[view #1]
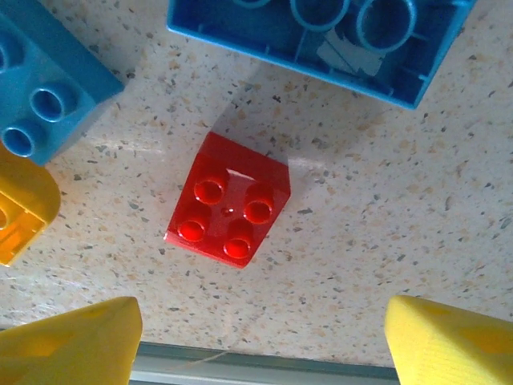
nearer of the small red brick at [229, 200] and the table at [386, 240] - the small red brick
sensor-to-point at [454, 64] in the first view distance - 0.09 m
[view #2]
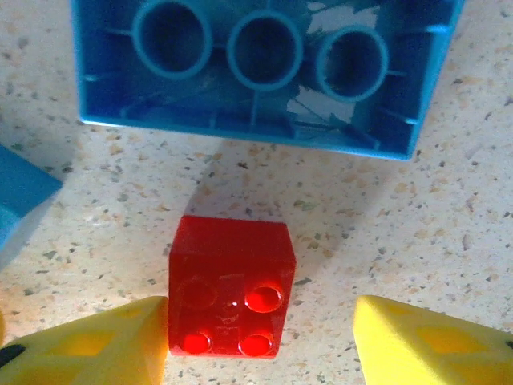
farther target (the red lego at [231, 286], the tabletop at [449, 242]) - the tabletop
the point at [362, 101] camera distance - 0.08 m
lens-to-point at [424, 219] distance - 0.10 m
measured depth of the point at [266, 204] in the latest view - 0.09 m
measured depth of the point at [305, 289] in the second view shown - 0.11 m
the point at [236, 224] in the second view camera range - 0.09 m
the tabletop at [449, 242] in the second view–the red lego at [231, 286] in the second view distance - 0.07 m
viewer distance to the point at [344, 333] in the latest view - 0.12 m
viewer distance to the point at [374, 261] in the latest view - 0.10 m
